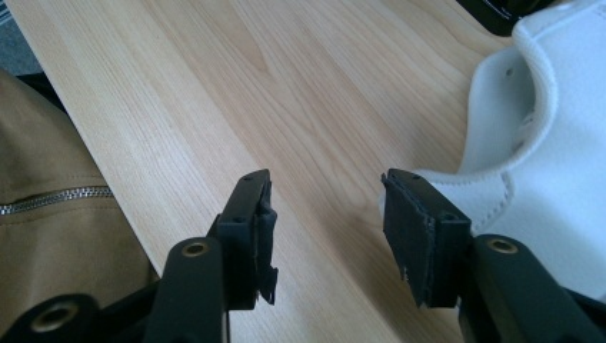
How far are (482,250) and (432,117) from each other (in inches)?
5.08

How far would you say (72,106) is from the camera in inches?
8.10

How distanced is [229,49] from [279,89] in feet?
0.151

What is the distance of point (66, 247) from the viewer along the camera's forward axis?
7.27 inches

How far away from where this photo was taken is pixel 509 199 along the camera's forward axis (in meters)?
0.095

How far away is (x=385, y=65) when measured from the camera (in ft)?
0.628

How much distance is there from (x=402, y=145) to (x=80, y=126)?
204 millimetres

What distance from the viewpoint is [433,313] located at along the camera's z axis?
0.155m

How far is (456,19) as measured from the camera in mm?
194

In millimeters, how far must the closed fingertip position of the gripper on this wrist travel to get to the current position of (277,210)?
69

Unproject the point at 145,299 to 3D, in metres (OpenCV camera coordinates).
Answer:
(-0.033, 0.027, 0.066)

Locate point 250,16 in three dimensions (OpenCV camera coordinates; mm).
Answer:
(-35, -105, 209)

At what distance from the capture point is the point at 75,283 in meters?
0.181

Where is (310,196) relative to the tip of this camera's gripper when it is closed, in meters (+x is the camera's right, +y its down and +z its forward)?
(-0.004, 0.008, 0.064)

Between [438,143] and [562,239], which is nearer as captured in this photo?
[562,239]

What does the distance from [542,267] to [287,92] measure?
15.9 cm

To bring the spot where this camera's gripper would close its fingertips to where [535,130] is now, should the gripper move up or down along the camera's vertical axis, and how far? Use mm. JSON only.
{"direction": "up", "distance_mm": 20}

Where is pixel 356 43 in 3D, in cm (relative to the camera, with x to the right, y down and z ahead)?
(3.4, -8.1, 19.7)

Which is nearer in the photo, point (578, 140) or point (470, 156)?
point (578, 140)

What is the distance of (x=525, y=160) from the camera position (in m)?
0.097

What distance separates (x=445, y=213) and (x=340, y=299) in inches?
4.16

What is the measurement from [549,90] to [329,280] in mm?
125

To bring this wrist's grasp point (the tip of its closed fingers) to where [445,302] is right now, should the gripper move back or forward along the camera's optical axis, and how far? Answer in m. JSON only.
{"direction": "back", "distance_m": 0.036}

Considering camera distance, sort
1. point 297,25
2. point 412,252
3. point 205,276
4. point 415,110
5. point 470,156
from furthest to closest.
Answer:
point 297,25 > point 415,110 > point 470,156 > point 412,252 > point 205,276

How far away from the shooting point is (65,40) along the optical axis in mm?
219

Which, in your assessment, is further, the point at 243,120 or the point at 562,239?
the point at 243,120

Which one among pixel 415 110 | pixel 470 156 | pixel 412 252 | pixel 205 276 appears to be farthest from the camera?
pixel 415 110
